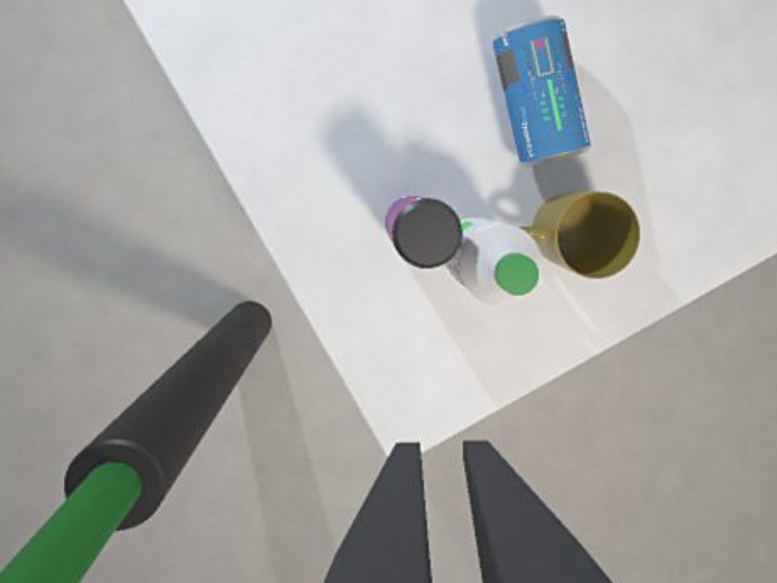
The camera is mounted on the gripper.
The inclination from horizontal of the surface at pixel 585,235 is 0 deg.
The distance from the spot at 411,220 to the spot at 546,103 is 17.1 centimetres.
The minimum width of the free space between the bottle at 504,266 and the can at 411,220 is 0.9 centimetres.
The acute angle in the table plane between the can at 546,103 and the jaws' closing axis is 76 deg.
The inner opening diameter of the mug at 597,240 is 7.5 centimetres.
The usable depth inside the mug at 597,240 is 6.9 centimetres.
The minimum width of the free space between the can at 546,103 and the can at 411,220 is 8.7 centimetres.
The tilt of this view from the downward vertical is 11 deg.
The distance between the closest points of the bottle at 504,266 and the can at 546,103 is 5.8 centimetres.
